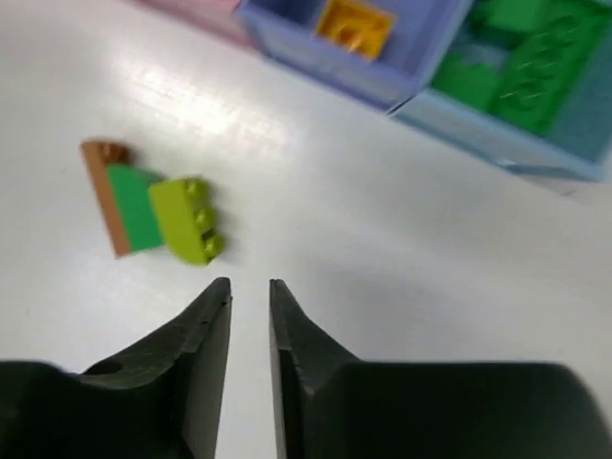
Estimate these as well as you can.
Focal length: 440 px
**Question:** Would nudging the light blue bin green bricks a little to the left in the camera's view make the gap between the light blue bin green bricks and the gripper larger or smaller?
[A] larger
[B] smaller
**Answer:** [B] smaller

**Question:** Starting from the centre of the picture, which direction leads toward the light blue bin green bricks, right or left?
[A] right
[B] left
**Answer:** [A] right

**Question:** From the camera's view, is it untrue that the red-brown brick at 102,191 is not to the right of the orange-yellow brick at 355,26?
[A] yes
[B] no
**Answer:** [B] no

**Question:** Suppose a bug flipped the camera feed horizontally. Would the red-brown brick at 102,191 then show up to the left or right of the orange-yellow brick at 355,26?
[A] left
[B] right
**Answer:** [B] right

